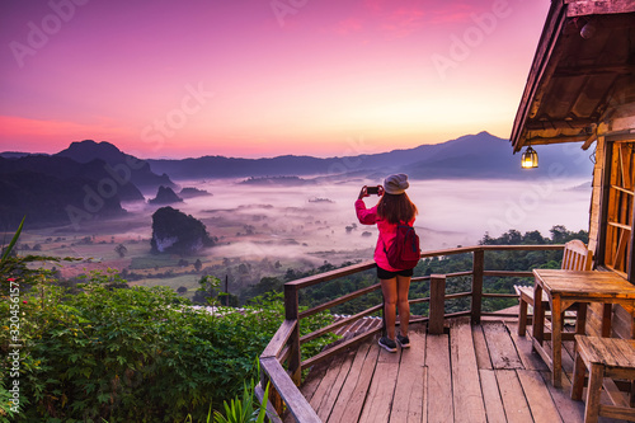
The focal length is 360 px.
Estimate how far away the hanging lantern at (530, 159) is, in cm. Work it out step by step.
Edges: (529, 146), (529, 169)
True span ≈ 35.1 cm
Span in pixels = 169 − 146 = 23 px
Depth = focal length × true span / span in pixels = 360 × 35.1 / 23 = 549.4 cm
